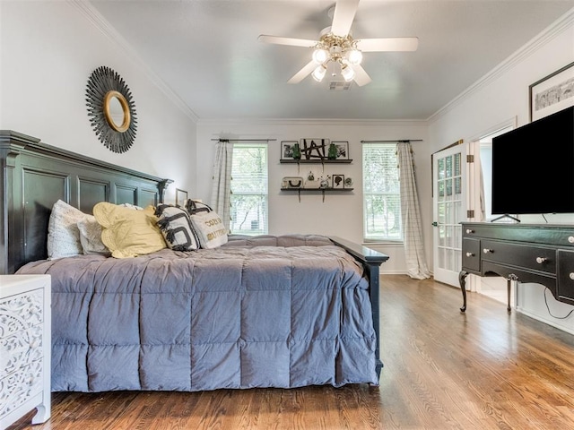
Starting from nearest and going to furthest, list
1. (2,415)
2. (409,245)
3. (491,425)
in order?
(2,415)
(491,425)
(409,245)

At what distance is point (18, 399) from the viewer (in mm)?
1152

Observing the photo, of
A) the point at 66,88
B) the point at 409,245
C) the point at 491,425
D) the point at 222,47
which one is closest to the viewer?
the point at 491,425

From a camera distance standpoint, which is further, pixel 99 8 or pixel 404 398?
pixel 99 8

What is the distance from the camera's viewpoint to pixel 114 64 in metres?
2.50

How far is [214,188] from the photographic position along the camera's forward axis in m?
4.57

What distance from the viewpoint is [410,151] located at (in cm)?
466

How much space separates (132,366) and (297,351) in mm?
809

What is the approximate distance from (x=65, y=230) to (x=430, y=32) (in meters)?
3.10

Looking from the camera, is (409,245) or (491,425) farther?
(409,245)

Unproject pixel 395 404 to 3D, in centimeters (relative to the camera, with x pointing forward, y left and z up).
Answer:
(142, -54, -93)

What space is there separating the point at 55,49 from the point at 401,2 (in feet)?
7.86

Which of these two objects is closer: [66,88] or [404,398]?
[404,398]

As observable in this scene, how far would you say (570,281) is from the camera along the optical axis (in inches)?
69.2

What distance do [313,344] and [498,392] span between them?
102 cm

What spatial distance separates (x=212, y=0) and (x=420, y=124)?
3.84 metres

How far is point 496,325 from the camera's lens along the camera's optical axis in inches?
97.8

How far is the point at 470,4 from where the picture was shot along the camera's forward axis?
2.13m

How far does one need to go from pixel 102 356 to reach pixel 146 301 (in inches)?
13.3

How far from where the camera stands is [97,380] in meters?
1.40

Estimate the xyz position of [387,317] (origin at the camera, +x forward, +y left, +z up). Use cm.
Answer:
(267, -93, -95)

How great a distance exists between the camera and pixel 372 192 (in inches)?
188

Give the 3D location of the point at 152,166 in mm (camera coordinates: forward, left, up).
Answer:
(3209, 1501, 543)
